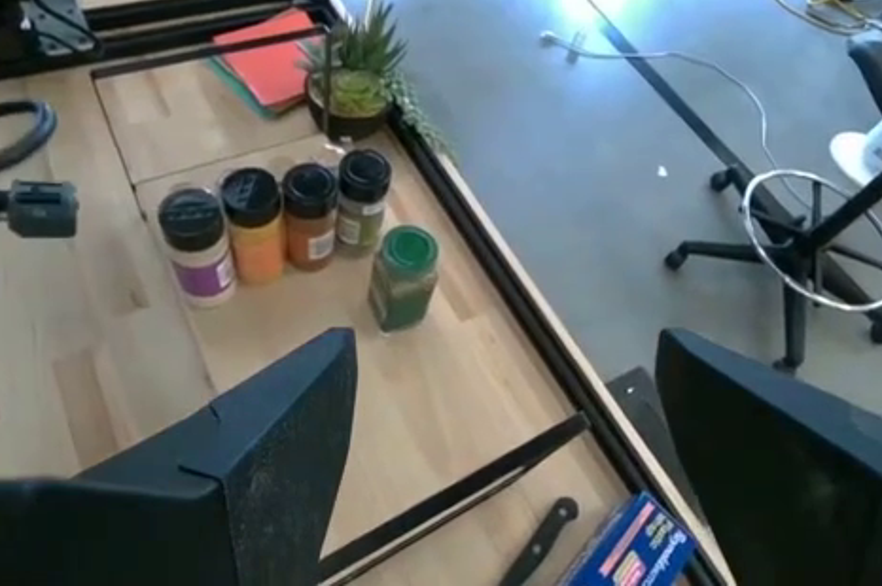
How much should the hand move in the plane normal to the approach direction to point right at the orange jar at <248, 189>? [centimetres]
You'd move 16.9 centimetres left and 7.0 centimetres down.
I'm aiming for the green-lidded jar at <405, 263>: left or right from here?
I'm going with left.
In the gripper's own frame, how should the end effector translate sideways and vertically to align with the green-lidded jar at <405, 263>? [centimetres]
It's 4.7 centimetres left and 12.2 centimetres down.
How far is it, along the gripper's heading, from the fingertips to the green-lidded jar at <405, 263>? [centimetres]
Still 34.1 centimetres.
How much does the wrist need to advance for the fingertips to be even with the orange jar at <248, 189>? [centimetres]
Close to 36.3 centimetres.
